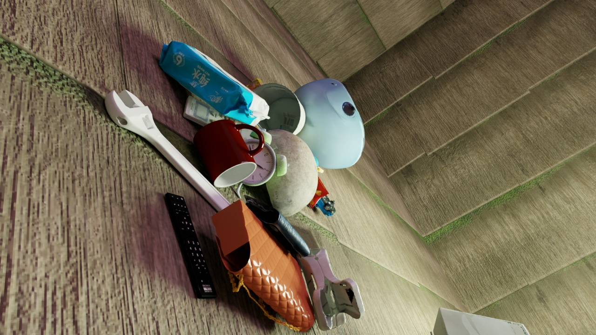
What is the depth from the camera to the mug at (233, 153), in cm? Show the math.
Opposite edges: (193, 142), (264, 142)
Actual size across the view ≈ 11.2 cm
Size in the image = 264 - 193 = 71 px
Focal length ≈ 430 px
Distance from the camera = focal length * actual size / size in the image = 430 * 11.2 / 71 = 67.8 cm
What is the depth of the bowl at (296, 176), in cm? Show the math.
Opposite edges: (291, 133), (285, 217)
Actual size across the view ≈ 16.6 cm
Size in the image = sqrt((291 - 285)^2 + (217 - 133)^2) = 84 px
Distance from the camera = focal length * actual size / size in the image = 430 * 16.6 / 84 = 85.0 cm
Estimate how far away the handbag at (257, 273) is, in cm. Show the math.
Opposite edges: (213, 214), (313, 325)
Actual size across the view ≈ 19.6 cm
Size in the image = sqrt((313 - 213)^2 + (325 - 214)^2) = 149 px
Distance from the camera = focal length * actual size / size in the image = 430 * 19.6 / 149 = 56.6 cm
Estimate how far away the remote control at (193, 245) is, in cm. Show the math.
Opposite edges: (173, 194), (207, 298)
Actual size across the view ≈ 13.2 cm
Size in the image = sqrt((207 - 173)^2 + (298 - 194)^2) = 109 px
Distance from the camera = focal length * actual size / size in the image = 430 * 13.2 / 109 = 52.1 cm
